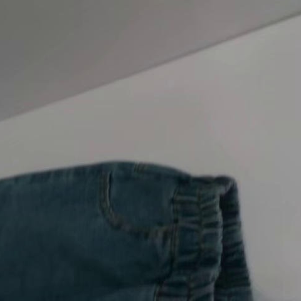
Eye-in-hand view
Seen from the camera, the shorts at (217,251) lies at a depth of 30.2 centimetres.
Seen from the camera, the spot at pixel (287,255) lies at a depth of 29.7 centimetres.
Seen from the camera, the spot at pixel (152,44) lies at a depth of 44.8 centimetres.
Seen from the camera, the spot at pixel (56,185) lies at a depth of 41.9 centimetres.
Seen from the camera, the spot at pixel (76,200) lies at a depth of 39.5 centimetres.
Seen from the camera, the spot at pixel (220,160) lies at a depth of 36.8 centimetres.
